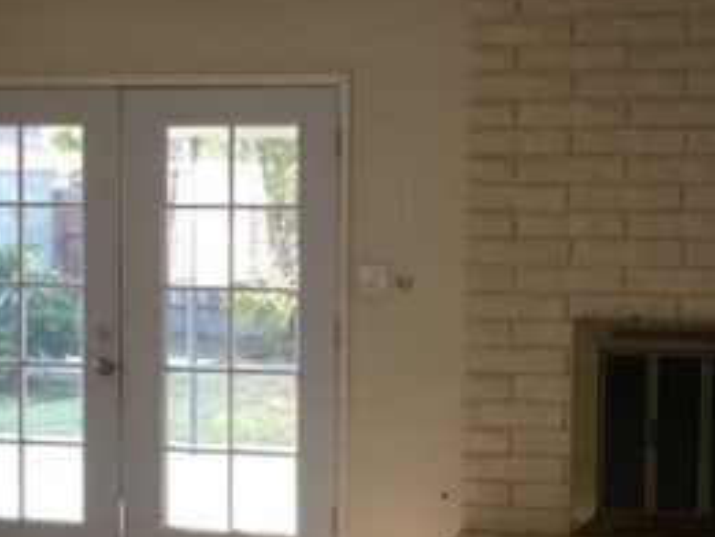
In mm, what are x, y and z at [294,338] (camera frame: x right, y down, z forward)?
(-245, 272, 5762)

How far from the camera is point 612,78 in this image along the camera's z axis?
17.7ft

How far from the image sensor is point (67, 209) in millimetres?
5955

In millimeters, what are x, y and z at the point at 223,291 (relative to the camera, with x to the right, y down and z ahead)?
(-526, 92, 5819)

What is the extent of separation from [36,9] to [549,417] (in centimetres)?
259

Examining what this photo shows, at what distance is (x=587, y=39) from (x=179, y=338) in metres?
1.94

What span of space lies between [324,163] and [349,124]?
6.8 inches

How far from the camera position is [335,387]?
5704 mm

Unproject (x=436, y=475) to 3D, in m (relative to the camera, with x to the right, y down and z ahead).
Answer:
(0.30, 0.79, 5.64)

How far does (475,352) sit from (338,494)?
2.56ft

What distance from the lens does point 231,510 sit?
583cm

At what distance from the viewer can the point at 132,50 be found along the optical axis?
5877 mm

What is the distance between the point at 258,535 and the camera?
19.0 feet

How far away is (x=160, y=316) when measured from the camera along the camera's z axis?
586 cm

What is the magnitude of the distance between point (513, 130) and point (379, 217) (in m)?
0.61

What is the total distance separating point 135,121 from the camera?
5.87 meters

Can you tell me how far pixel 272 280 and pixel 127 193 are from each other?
0.68 meters

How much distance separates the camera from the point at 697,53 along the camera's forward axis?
532cm
